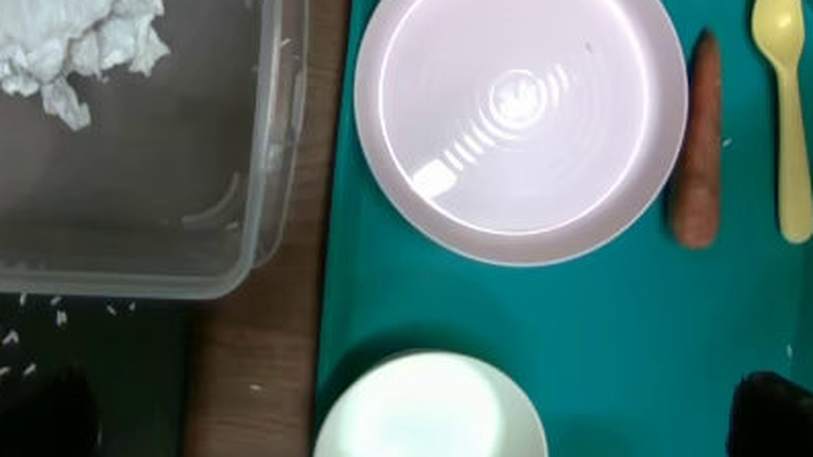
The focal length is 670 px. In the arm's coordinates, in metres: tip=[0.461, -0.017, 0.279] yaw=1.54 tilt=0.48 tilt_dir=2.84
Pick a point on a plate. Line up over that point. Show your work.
Plate: at (521, 93)
Spot straight below the gripper: (343, 222)
Gap right in the image ≈ 0.100 m
Gap up in the image ≈ 0.074 m
Image right, in the arm's axes = (cos(yaw), sin(yaw)) = (cos(1.54), sin(1.54)) = (0.031, 1.000)
Image up, in the arm's axes = (-sin(yaw), cos(yaw)) = (-1.000, 0.031)
Move = gap right × image right + gap up × image up = 0.100 × (0.031, 1.000) + 0.074 × (-1.000, 0.031) = (-0.071, 0.102) m
Target = tip + move = (0.461, -0.017) + (-0.071, 0.102) = (0.390, 0.085) m
Distance to move = √((-0.071)² + 0.102²) = 0.124 m
Lined up before the move (within 0.02 m)? 0.124 ≥ 0.02, so no
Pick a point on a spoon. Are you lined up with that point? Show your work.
Spoon: at (791, 99)
Spot straight below the gripper: (343, 222)
Gap right in the image ≈ 0.262 m
Gap up in the image ≈ 0.074 m
Image right, in the arm's axes = (cos(yaw), sin(yaw)) = (cos(1.54), sin(1.54)) = (0.031, 1.000)
Image up, in the arm's axes = (-sin(yaw), cos(yaw)) = (-1.000, 0.031)
Move = gap right × image right + gap up × image up = 0.262 × (0.031, 1.000) + 0.074 × (-1.000, 0.031) = (-0.066, 0.264) m
Target = tip + move = (0.461, -0.017) + (-0.066, 0.264) = (0.395, 0.247) m
Distance to move = √((-0.066)² + 0.264²) = 0.272 m
Lined up (within 0.02 m)? 0.272 ≥ 0.02, so no
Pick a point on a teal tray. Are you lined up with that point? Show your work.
Teal tray: at (658, 365)
Spot straight below the gripper: (343, 222)
Gap right in the image ≈ 0.188 m
Gap up in the image ≈ -0.085 m
Image right, in the arm's axes = (cos(yaw), sin(yaw)) = (cos(1.54), sin(1.54)) = (0.031, 1.000)
Image up, in the arm's axes = (-sin(yaw), cos(yaw)) = (-1.000, 0.031)
Move = gap right × image right + gap up × image up = 0.188 × (0.031, 1.000) + (-0.085) × (-1.000, 0.031) = (0.091, 0.185) m
Target = tip + move = (0.461, -0.017) + (0.091, 0.185) = (0.552, 0.168) m
Distance to move = √(0.091² + 0.185²) = 0.206 m
Lined up (within 0.02 m)? 0.206 ≥ 0.02, so no
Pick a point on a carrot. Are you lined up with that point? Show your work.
Carrot: at (699, 142)
Spot straight below the gripper: (343, 222)
Gap right in the image ≈ 0.200 m
Gap up in the image ≈ 0.047 m
Image right, in the arm's axes = (cos(yaw), sin(yaw)) = (cos(1.54), sin(1.54)) = (0.031, 1.000)
Image up, in the arm's axes = (-sin(yaw), cos(yaw)) = (-1.000, 0.031)
Move = gap right × image right + gap up × image up = 0.200 × (0.031, 1.000) + 0.047 × (-1.000, 0.031) = (-0.041, 0.201) m
Target = tip + move = (0.461, -0.017) + (-0.041, 0.201) = (0.420, 0.184) m
Distance to move = √((-0.041)² + 0.201²) = 0.205 m
Lined up (within 0.02 m)? 0.205 ≥ 0.02, so no
